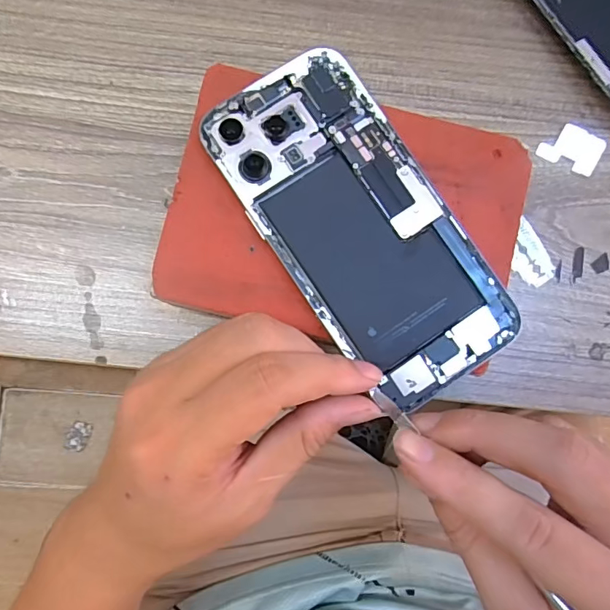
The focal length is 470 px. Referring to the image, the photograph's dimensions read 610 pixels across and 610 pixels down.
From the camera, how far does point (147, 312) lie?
9.95 inches

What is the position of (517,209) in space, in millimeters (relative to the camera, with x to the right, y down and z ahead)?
(102, -46, 226)

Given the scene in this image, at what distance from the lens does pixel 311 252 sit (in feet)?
0.70

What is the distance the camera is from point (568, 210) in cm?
26.8

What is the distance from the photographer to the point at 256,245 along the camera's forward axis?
0.22m

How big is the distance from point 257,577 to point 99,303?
0.23 m

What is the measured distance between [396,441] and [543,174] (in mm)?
183

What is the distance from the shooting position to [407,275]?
0.702 ft

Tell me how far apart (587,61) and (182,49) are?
0.742ft

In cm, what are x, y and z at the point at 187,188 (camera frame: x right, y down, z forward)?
(-5.4, -5.4, 22.0)

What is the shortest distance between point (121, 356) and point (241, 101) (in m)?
0.14

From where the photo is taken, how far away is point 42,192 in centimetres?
25.6

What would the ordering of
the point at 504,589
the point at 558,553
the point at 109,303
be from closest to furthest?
1. the point at 558,553
2. the point at 504,589
3. the point at 109,303

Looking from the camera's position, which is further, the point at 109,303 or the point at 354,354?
the point at 109,303

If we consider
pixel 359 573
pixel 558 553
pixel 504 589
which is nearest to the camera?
pixel 558 553

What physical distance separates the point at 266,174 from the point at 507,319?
4.99 inches

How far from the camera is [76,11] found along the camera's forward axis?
0.27m

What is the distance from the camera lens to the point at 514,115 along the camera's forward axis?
0.27 m

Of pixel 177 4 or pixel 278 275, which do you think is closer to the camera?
pixel 278 275

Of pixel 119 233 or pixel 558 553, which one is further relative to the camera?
pixel 119 233

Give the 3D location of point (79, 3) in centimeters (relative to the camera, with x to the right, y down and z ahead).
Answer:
(-12.7, -17.0, 26.6)

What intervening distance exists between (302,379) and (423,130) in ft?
0.44

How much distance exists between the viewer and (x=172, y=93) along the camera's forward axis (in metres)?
0.26
